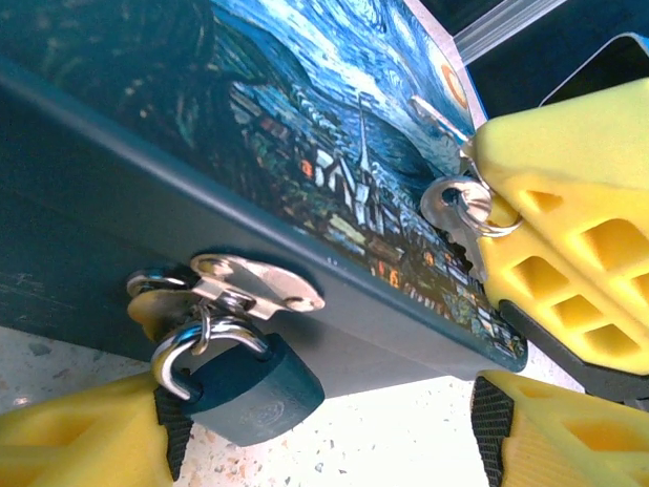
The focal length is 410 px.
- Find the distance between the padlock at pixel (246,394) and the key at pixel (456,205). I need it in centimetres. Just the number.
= 5.6
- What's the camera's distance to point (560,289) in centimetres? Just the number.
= 8.8
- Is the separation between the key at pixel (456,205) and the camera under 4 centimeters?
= Nope.
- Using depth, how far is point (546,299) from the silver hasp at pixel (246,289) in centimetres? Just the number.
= 6.9
